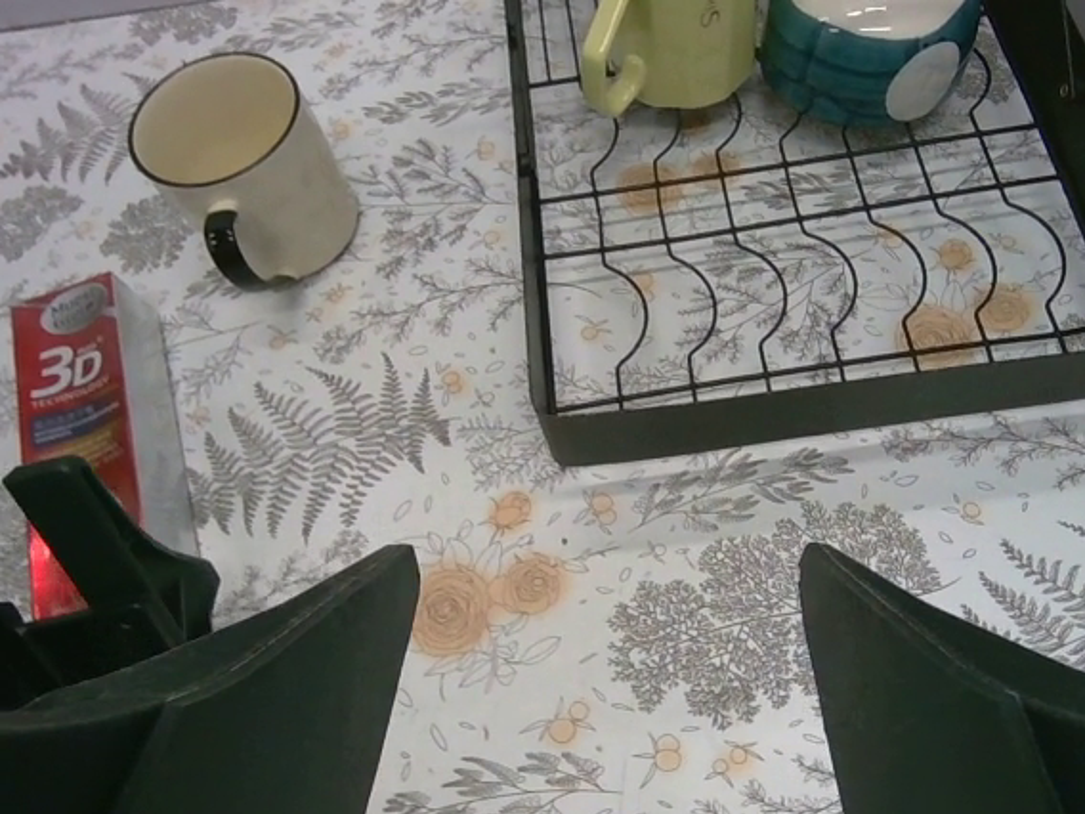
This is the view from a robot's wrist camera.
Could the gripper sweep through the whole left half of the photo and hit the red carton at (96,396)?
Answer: yes
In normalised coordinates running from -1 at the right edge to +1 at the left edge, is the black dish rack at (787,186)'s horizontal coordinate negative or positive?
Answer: negative
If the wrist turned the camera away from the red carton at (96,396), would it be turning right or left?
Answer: right
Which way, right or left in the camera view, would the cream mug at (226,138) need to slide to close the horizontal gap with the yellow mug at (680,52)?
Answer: right
